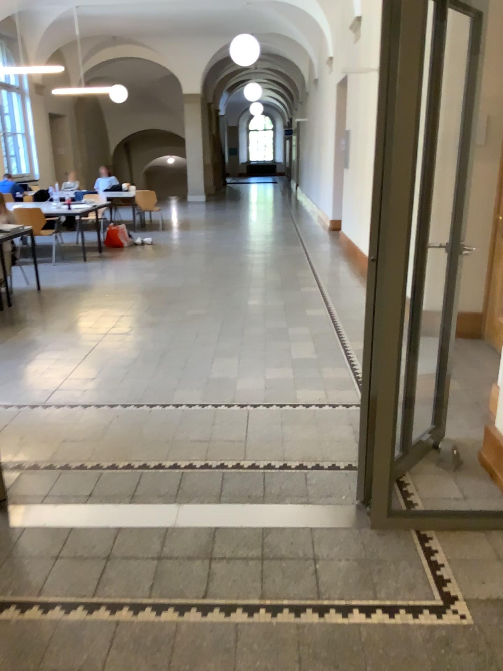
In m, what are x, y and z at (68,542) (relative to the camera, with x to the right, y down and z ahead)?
(-0.74, 0.87, 2.24)

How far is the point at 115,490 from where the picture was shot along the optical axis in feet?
8.45

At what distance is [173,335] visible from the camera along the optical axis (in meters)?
4.73

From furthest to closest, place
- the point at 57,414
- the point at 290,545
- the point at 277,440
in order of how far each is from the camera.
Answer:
the point at 57,414, the point at 277,440, the point at 290,545

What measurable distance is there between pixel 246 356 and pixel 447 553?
235 cm

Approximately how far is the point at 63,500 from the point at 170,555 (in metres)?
0.65

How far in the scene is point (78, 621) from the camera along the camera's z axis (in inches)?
73.2

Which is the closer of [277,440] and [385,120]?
[385,120]

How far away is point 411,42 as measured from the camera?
1903mm

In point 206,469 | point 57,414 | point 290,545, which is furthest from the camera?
point 57,414

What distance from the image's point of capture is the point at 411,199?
76.6 inches

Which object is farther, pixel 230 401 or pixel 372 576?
pixel 230 401

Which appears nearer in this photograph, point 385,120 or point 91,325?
point 385,120

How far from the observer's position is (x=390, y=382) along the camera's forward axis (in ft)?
7.26

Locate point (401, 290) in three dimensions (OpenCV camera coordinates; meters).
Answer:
(0.56, -0.14, 2.08)

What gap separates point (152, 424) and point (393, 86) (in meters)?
2.19

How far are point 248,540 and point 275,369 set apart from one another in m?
1.86

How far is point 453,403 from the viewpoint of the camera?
2.78 metres

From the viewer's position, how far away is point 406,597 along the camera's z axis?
1942mm

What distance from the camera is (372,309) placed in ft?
7.05

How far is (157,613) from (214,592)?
0.21 meters

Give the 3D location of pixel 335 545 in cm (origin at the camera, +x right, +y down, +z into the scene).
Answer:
(34, 86, 220)

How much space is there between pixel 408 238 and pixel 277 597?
4.45 feet
